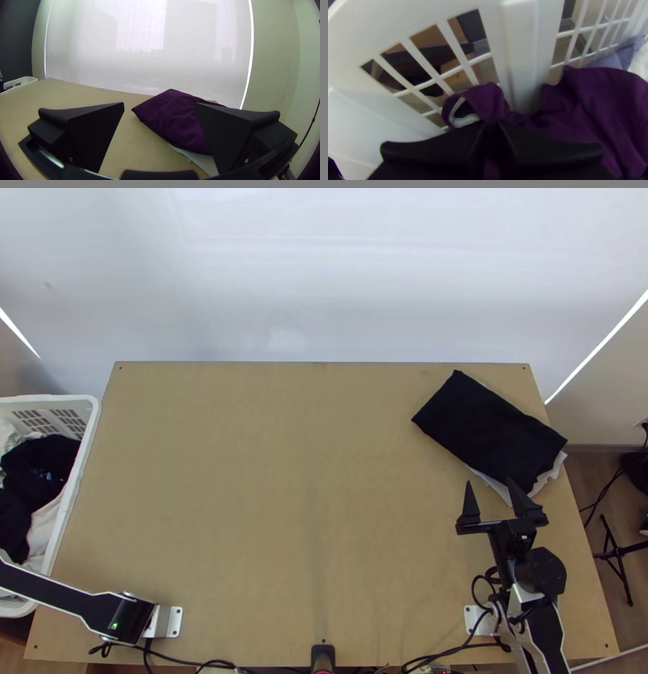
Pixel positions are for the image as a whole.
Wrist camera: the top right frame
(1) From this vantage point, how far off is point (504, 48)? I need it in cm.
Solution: I'd estimate 8.4 centimetres.
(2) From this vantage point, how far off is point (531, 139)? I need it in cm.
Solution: I'd estimate 6.1 centimetres.
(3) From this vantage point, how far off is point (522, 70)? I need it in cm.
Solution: I'd estimate 10.3 centimetres.
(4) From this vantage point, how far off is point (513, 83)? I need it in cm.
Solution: I'd estimate 11.4 centimetres.
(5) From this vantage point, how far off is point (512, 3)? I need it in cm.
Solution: I'd estimate 6.2 centimetres.
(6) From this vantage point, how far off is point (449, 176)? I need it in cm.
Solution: I'd estimate 3.9 centimetres.
